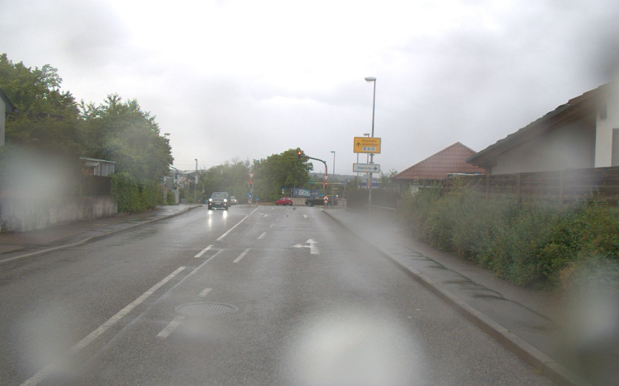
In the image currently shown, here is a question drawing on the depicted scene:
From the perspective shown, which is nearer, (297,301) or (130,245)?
(297,301)

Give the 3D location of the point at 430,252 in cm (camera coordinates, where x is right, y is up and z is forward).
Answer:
(285, -134, 1270)

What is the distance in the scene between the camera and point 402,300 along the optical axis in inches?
300

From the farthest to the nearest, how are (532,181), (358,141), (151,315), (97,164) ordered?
(358,141)
(97,164)
(532,181)
(151,315)

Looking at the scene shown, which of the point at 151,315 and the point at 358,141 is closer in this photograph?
the point at 151,315

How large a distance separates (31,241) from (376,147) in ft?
69.4

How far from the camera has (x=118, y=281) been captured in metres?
8.64

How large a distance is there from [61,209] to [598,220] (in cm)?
1675

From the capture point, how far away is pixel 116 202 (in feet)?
81.9

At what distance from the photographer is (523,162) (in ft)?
50.7

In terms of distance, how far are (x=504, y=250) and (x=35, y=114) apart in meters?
41.1

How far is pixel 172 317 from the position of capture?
20.9 ft

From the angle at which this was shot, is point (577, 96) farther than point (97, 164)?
No

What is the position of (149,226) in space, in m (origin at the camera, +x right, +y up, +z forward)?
(-6.60, -1.32, 22.23)

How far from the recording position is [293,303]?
7348 mm

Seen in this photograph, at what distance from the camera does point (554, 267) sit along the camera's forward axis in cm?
774

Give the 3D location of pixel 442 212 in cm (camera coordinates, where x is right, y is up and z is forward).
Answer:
(336, -47, 1358)

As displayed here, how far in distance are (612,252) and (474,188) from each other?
7051 millimetres

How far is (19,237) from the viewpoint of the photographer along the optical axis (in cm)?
1467

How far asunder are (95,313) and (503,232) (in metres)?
6.68

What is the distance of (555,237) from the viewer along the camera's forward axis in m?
8.01

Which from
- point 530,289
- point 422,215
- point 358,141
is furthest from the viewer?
point 358,141

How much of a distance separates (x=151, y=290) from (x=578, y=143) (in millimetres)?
12172
